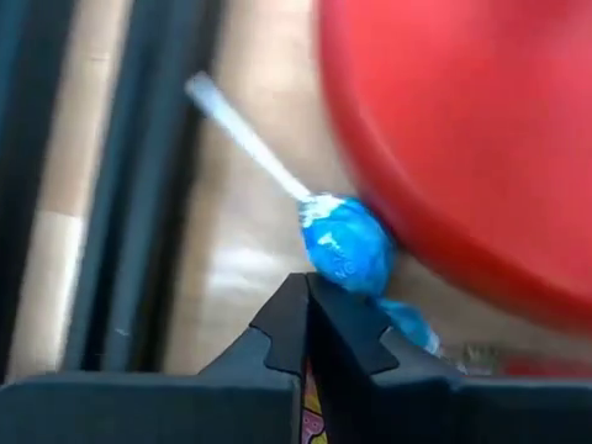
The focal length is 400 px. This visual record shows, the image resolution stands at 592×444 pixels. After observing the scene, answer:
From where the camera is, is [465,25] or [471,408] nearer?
[471,408]

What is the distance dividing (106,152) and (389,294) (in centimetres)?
8.2

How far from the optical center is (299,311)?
8.2cm

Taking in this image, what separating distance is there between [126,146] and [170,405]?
83mm

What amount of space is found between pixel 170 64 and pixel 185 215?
40mm

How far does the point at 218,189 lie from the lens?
0.363ft

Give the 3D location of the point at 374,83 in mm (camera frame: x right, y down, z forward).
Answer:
(15, -27, 80)

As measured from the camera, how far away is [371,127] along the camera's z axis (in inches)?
3.14

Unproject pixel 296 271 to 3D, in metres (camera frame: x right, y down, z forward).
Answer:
(0.000, 0.013, 0.106)

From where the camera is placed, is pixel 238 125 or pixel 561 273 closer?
pixel 561 273

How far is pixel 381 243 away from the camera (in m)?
0.091

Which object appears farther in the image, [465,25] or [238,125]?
[238,125]

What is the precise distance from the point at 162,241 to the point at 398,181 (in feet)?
0.205

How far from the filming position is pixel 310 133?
0.353 feet

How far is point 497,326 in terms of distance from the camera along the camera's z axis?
98 millimetres

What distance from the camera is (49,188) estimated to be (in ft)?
0.387

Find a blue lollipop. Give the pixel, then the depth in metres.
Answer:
[345, 242], 0.088 metres

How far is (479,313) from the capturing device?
0.098 metres
